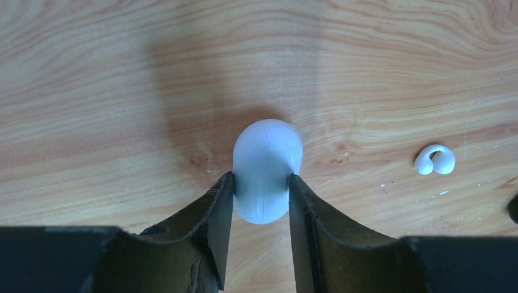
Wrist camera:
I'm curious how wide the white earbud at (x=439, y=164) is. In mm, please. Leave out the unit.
29
